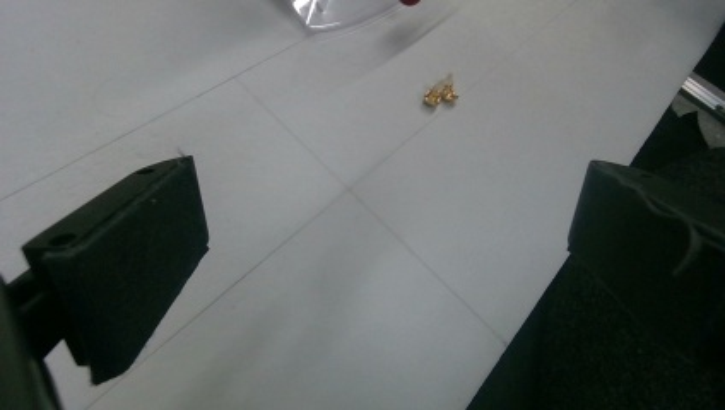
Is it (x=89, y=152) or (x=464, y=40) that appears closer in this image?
(x=89, y=152)

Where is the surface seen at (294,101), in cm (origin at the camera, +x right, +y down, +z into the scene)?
(-3.8, -5.8, 20.8)

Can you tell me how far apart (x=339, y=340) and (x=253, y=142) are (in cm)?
10.7

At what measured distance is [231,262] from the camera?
0.537 ft

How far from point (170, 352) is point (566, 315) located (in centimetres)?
18.5

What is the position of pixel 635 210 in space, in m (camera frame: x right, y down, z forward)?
(0.051, 0.001, 0.069)

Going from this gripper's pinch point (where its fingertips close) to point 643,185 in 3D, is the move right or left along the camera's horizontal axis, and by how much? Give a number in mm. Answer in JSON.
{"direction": "right", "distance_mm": 50}

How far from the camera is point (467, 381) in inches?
6.40

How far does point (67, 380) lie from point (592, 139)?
0.30 metres

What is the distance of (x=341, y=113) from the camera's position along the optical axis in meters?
0.21

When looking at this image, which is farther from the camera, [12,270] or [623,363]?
[623,363]

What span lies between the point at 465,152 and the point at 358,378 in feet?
0.44

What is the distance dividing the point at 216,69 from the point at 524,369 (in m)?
0.23

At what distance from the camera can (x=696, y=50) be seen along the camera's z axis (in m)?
0.32

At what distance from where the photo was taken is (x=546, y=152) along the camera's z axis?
23.0 cm

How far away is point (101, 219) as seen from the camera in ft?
0.20

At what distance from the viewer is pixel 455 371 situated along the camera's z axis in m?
0.16

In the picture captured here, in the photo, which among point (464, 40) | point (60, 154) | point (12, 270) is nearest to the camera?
point (12, 270)

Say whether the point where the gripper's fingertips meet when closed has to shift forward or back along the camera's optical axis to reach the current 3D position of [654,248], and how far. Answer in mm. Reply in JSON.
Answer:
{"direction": "back", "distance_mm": 42}

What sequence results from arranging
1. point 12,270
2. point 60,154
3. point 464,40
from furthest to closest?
point 464,40 → point 60,154 → point 12,270

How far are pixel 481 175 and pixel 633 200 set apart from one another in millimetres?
144

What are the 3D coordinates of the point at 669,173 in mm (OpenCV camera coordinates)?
(203, -21, 244)

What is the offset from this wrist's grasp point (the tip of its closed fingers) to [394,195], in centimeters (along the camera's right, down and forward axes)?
(1.2, 0.0, 8.7)

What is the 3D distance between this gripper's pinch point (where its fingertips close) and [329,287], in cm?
7.6

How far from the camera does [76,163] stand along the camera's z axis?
0.552 feet

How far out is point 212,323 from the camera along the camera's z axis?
0.497 ft

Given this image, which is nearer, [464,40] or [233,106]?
[233,106]
